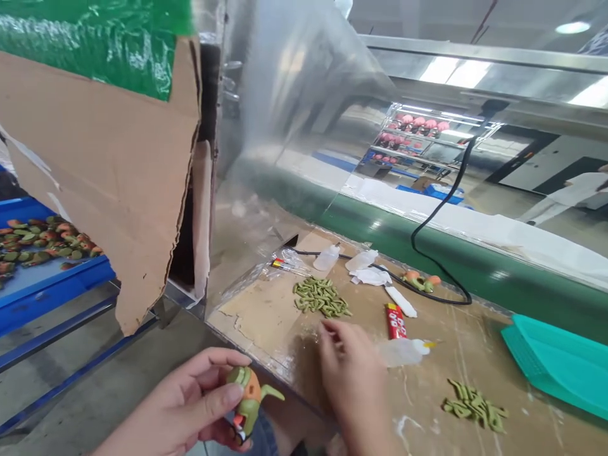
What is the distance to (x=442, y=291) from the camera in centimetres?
54.6

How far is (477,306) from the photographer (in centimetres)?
54.8

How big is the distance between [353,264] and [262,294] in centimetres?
23.0

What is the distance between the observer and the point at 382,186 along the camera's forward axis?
1135 millimetres

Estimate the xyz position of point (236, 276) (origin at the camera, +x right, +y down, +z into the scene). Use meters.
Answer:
(-0.094, 0.090, 0.269)

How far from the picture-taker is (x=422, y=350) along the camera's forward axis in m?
0.29

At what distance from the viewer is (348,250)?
55.8 centimetres

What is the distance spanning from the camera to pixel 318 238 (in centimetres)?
57.0

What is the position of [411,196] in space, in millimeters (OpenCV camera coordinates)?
(523, -208, 1090)

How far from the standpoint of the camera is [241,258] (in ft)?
0.90

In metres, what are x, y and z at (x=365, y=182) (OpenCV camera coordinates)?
(0.315, -0.319, 1.110)

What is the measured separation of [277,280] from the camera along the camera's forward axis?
0.40m

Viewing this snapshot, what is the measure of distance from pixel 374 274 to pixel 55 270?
0.80m

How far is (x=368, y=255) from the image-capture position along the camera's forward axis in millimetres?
466
